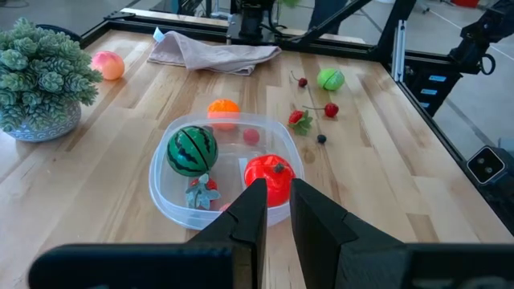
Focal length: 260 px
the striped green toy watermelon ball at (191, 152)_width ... 6 centimetres
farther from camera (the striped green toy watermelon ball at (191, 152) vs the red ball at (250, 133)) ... the red ball
